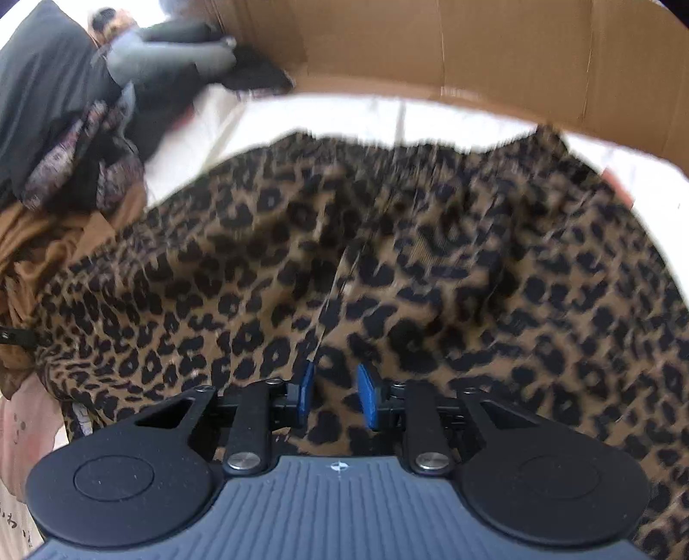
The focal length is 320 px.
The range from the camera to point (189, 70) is 374mm.
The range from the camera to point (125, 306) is 220mm.
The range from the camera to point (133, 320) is 223mm.
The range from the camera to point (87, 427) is 194mm.
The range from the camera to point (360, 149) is 259mm.
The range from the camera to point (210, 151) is 350mm.
